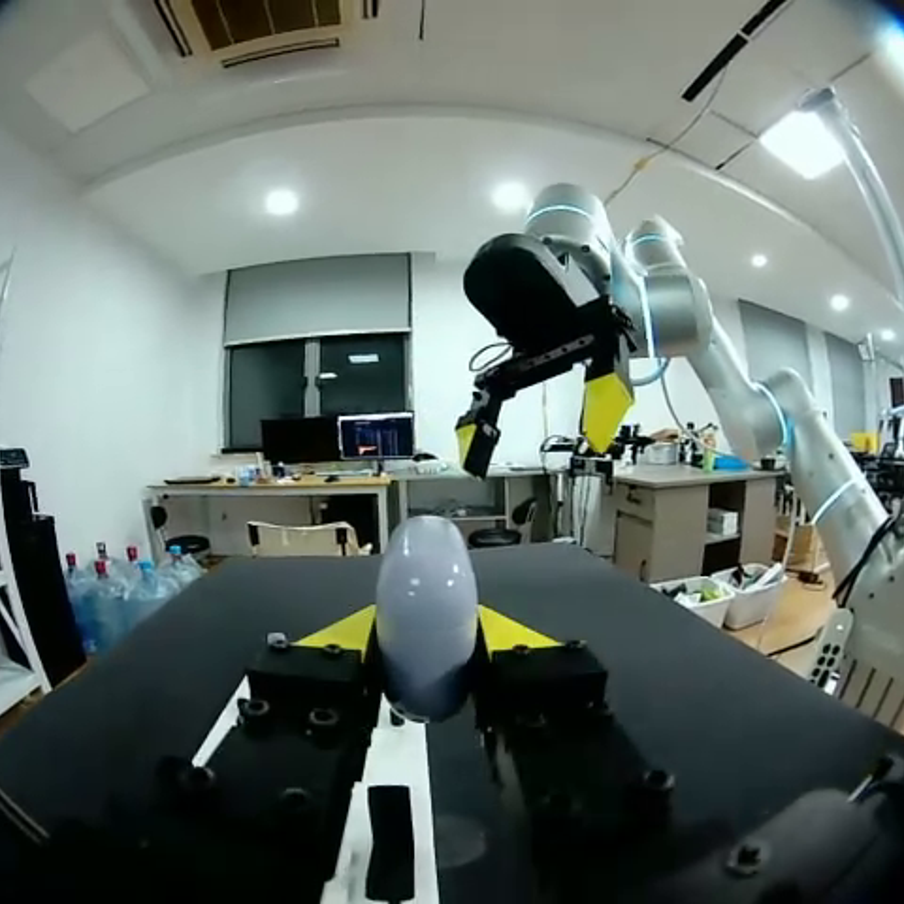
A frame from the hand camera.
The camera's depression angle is 2 degrees.
